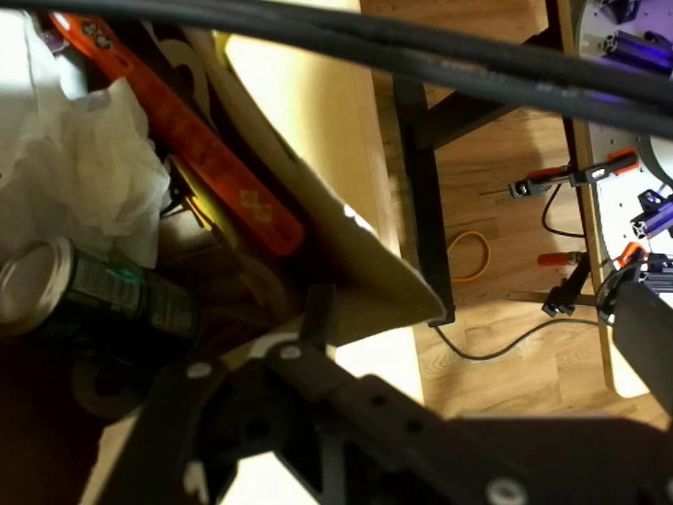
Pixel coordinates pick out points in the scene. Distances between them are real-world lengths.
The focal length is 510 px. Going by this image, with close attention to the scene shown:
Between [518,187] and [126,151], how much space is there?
1.806 feet

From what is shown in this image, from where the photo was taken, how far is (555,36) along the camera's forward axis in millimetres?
665

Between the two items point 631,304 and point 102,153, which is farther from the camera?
point 102,153

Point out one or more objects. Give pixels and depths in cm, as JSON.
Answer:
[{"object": "dark can", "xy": [106, 294], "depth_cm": 28.8}, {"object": "orange-red bar", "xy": [198, 153], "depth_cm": 34.1}]

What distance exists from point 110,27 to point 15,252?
0.155 metres

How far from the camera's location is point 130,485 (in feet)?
0.269

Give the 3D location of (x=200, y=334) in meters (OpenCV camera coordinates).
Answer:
(-0.090, 0.054, 0.351)

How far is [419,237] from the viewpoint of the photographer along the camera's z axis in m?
1.360

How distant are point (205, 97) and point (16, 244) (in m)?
0.135

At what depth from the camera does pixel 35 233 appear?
0.295 metres

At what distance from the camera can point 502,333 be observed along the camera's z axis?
4.874 ft

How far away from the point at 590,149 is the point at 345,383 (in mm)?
629

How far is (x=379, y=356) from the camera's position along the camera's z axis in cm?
57.2

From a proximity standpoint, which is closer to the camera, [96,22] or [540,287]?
[96,22]

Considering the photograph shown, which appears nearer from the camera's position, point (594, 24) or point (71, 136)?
point (71, 136)

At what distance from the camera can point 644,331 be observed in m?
0.136

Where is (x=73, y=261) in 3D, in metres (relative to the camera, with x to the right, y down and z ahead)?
(-0.134, 0.005, 0.277)

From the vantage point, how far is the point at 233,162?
34.5 cm
